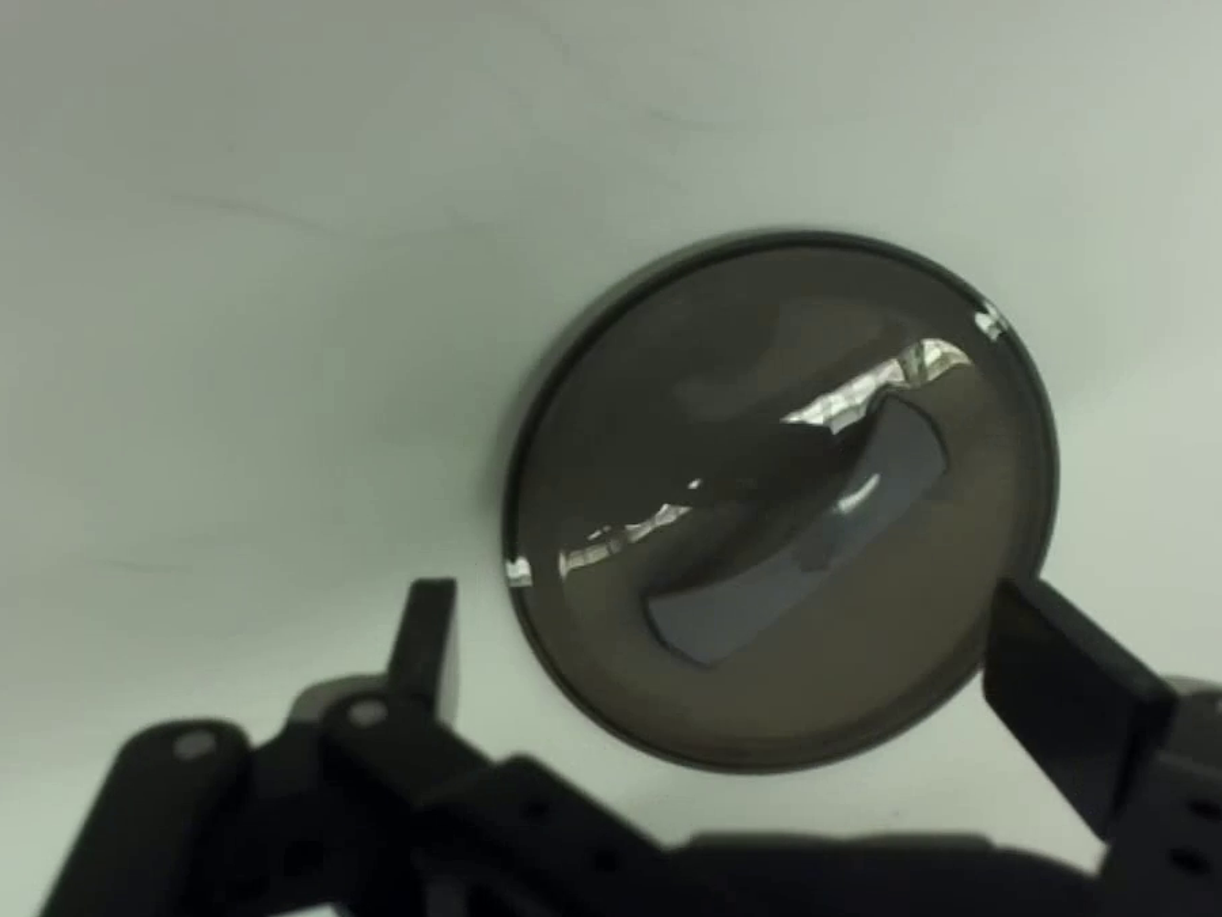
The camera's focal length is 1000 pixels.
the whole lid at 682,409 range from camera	198 mm
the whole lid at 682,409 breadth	117 mm
